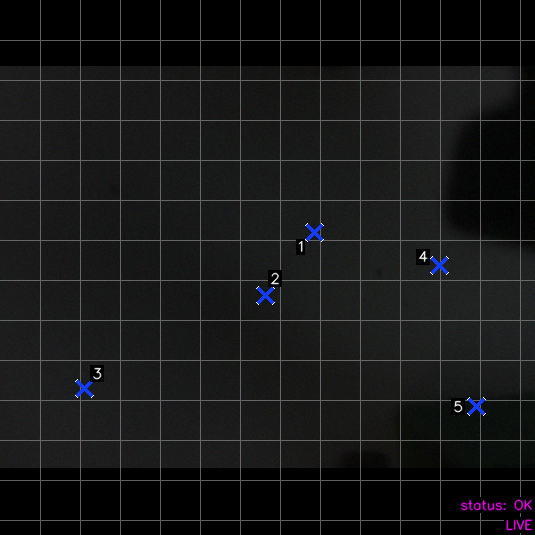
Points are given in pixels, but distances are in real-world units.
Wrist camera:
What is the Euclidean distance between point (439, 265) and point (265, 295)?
About 30 mm.
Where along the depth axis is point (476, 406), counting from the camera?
About 132 mm.
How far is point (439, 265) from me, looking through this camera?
About 142 mm.
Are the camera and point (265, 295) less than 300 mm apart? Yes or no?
Yes.
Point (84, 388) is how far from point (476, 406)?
About 64 mm.
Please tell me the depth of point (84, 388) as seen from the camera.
About 141 mm.
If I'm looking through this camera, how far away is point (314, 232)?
About 142 mm.
